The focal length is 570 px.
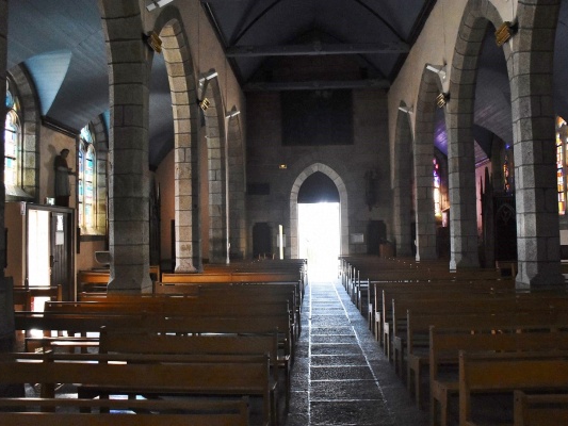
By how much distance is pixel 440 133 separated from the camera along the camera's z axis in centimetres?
2100

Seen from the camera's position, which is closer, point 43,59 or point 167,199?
point 43,59

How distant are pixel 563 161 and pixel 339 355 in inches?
391

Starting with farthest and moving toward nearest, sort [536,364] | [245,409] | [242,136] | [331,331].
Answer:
[242,136]
[331,331]
[536,364]
[245,409]

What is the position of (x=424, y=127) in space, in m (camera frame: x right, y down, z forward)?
(3.49, -2.13, 14.06)

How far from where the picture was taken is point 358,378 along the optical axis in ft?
15.9

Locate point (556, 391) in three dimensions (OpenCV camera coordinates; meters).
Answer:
(1.76, 1.15, 3.63)

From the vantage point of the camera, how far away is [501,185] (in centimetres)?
2011

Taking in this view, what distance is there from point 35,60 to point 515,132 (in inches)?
330

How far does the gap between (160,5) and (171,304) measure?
442 centimetres

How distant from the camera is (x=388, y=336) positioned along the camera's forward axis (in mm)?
5564

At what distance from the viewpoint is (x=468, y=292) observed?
244 inches

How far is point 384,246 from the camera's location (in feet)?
57.7

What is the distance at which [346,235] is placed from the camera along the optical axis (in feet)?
62.7

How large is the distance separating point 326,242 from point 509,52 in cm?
1552

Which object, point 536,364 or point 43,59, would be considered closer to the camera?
point 536,364

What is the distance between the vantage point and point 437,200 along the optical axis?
23.6 m

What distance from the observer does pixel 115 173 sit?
706 centimetres

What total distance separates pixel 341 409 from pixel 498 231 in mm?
9762

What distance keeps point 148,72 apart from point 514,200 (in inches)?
340

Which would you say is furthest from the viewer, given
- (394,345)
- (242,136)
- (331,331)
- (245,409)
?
(242,136)

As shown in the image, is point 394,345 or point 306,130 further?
point 306,130

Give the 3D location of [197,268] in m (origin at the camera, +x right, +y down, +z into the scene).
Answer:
(-1.57, 1.02, 10.33)
